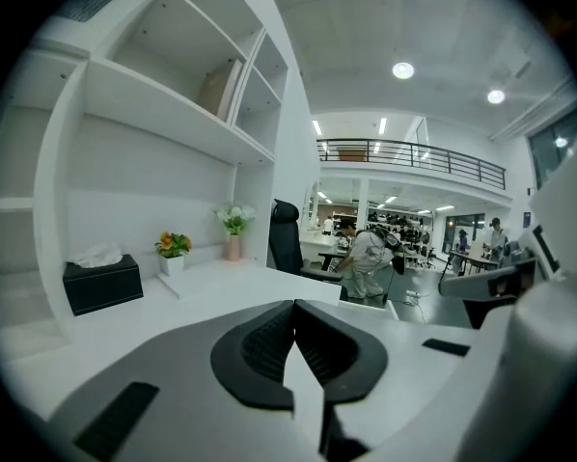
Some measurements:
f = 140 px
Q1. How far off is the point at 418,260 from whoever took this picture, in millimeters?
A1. It's roughly 3397 millimeters from the lens.

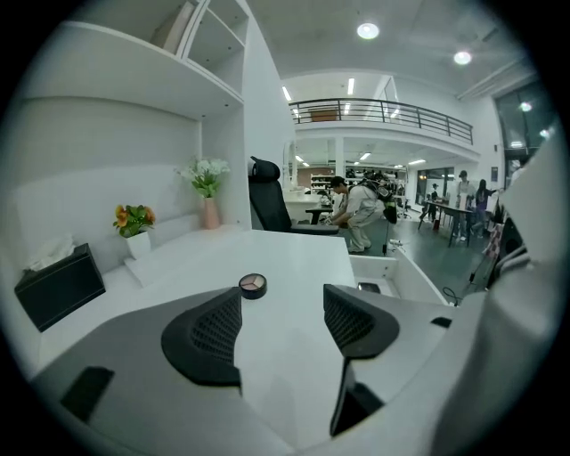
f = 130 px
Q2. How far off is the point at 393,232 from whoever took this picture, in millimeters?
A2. It's roughly 2522 millimeters from the lens.

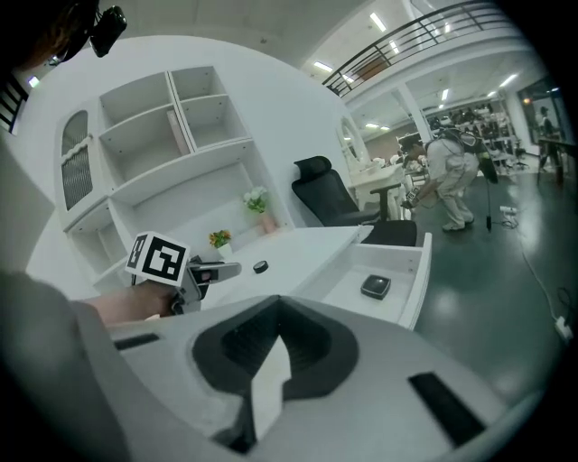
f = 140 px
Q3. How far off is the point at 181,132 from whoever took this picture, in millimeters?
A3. It's roughly 436 millimeters from the lens.

